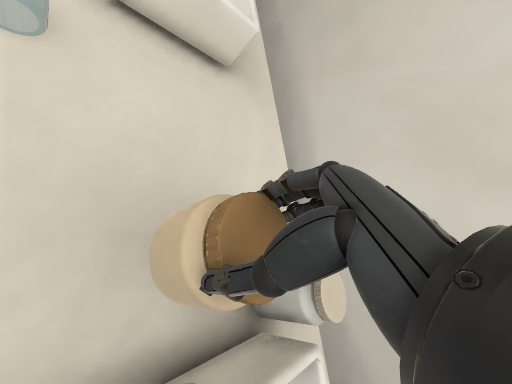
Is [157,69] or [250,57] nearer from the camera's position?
[157,69]

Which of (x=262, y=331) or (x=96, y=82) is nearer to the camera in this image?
(x=96, y=82)

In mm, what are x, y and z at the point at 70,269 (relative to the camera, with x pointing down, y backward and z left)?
(75, -205, 179)

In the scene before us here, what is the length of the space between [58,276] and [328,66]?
27.46 inches

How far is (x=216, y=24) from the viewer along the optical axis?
36.8 cm

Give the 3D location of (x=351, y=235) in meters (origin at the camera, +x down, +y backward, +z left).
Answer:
(0.015, -0.072, -0.032)

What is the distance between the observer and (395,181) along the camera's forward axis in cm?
45.3

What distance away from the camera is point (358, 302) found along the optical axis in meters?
0.48

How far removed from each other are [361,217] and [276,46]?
0.85 meters

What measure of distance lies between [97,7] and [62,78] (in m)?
0.14

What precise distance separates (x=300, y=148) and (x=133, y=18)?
0.47 metres

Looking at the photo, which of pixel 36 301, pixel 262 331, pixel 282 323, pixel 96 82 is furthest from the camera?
pixel 282 323

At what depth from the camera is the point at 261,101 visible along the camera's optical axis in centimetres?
53.3

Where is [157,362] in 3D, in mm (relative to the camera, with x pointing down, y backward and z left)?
(185, -231, 107)

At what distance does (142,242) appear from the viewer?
255mm

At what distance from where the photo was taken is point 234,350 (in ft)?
0.89

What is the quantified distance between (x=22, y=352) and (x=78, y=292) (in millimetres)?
50

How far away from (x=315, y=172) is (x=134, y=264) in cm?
23.0

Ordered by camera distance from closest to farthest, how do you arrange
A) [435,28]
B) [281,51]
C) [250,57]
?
[435,28] < [250,57] < [281,51]

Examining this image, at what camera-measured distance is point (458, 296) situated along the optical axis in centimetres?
3.9

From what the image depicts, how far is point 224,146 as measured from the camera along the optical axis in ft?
1.30

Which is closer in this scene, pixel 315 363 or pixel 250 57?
pixel 315 363

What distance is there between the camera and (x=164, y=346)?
0.788 ft
